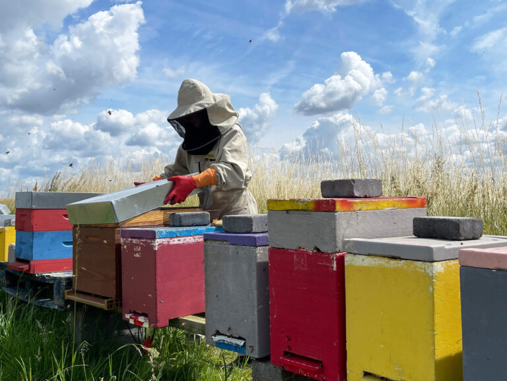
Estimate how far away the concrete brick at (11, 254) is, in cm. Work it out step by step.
Edge pixels: (12, 243), (11, 262)
Actual span ≈ 15.6 cm
Span in pixels = √((12 - 11)² + (262 - 243)²) = 19 px
Focal length ≈ 430 px
Depth = focal length × actual span / span in pixels = 430 × 15.6 / 19 = 353.1 cm
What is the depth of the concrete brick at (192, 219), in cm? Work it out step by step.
Edge pixels: (168, 219), (210, 218)
Actual span ≈ 22.1 cm
Span in pixels = √((210 - 168)² + (219 - 218)²) = 42 px
Depth = focal length × actual span / span in pixels = 430 × 22.1 / 42 = 226.3 cm
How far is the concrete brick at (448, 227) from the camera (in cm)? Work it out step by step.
Edge pixels: (412, 227), (483, 229)
Actual span ≈ 22.3 cm
Span in pixels = √((483 - 412)² + (229 - 227)²) = 71 px
Depth = focal length × actual span / span in pixels = 430 × 22.3 / 71 = 135.1 cm
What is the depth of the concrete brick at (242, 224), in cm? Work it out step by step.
Edge pixels: (221, 225), (267, 223)
Actual span ≈ 19.0 cm
Span in pixels = √((267 - 221)² + (225 - 223)²) = 46 px
Depth = focal length × actual span / span in pixels = 430 × 19.0 / 46 = 177.6 cm
